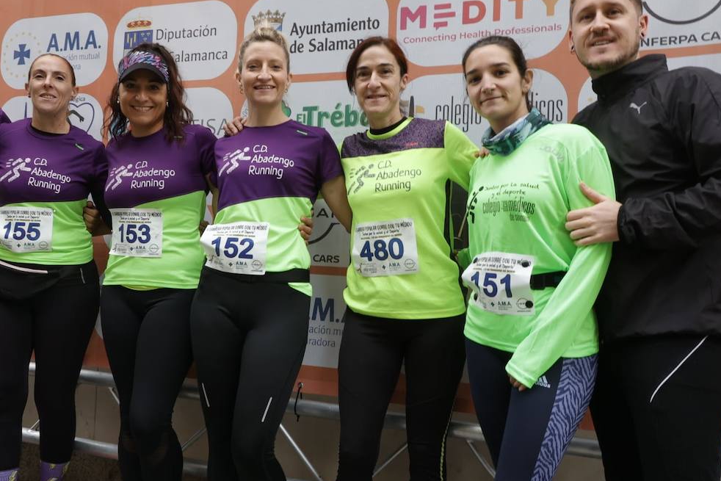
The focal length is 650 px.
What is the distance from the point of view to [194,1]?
2.76 meters

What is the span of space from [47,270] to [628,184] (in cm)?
193

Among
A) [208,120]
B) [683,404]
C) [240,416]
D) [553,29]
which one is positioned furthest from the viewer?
[208,120]

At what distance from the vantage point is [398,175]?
2089 mm

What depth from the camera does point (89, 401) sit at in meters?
3.07

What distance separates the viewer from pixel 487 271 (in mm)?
1706

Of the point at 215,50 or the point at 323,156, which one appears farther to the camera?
the point at 215,50

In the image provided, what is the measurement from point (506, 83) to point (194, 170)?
3.65 ft

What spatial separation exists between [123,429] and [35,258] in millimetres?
695

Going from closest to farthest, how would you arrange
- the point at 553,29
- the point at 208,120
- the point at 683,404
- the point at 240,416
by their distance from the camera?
the point at 683,404 → the point at 240,416 → the point at 553,29 → the point at 208,120

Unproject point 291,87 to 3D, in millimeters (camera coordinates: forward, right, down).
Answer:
(2622, -284, -627)

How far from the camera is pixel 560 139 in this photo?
65.4 inches

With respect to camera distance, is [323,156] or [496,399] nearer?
[496,399]

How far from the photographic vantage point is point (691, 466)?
1.53m

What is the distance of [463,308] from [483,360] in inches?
13.7

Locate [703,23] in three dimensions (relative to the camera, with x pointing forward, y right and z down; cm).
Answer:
(219, 111, -71)

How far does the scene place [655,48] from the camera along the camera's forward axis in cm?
225

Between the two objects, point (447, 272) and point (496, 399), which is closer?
point (496, 399)

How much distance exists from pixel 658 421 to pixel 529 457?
297 mm

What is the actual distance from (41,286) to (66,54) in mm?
1230

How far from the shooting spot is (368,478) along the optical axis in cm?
207

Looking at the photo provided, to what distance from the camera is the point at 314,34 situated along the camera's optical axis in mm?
2588

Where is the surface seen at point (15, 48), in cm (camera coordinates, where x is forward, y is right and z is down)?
(300, -167, -93)
